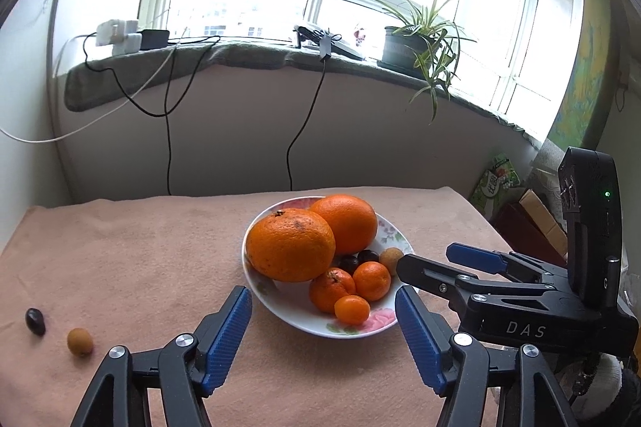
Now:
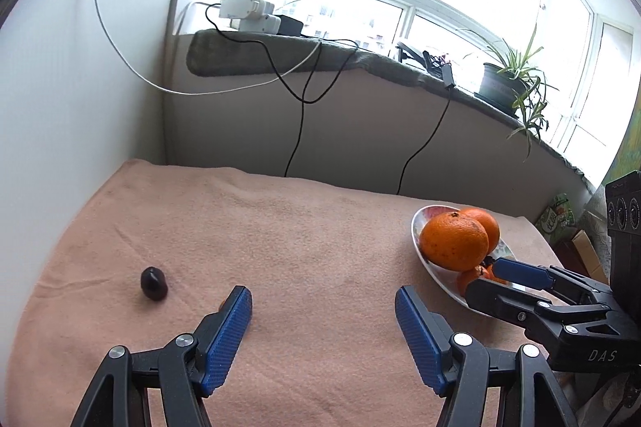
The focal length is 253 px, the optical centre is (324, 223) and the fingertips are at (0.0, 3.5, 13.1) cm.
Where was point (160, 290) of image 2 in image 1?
[39, 327]
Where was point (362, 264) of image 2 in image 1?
[193, 283]
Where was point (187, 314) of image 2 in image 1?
[54, 345]
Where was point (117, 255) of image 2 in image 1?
[18, 300]
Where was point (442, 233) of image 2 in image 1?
[255, 241]
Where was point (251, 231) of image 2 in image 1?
[101, 263]
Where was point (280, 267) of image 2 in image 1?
[118, 295]
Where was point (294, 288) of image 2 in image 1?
[126, 316]
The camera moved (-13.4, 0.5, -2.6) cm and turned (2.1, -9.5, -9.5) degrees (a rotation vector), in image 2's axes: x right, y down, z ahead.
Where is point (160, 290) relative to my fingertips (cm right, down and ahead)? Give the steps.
Match in image 1: (39, 327)
Lens distortion: too large to triangulate
Depth by eye ≈ 16.7 cm
Right of the camera ≈ -13.1 cm
Down from the camera ≈ 5.4 cm
From the fingertips = (right, down, depth) - fingertips = (-13.1, 5.4, 16.7) - (0.0, 3.5, 13.1) = (-13.1, 1.9, 3.6) cm
Would the fingertips close on that exact spot? no
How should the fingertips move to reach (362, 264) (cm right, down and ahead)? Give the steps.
Match in image 1: (193, 283)
Lens distortion: too large to triangulate
Depth by eye ≈ 25.3 cm
Right of the camera = (x - centre x) · depth / focal length = (362 - 324) · 25.3 / 253 = 3.8 cm
Down from the camera = (y - centre y) · depth / focal length = (264 - 223) · 25.3 / 253 = 4.1 cm
From the fingertips = (right, down, depth) - fingertips = (3.8, 4.1, 25.3) - (0.0, 3.5, 13.1) = (3.8, 0.6, 12.2) cm
Would the fingertips close on that exact spot? no
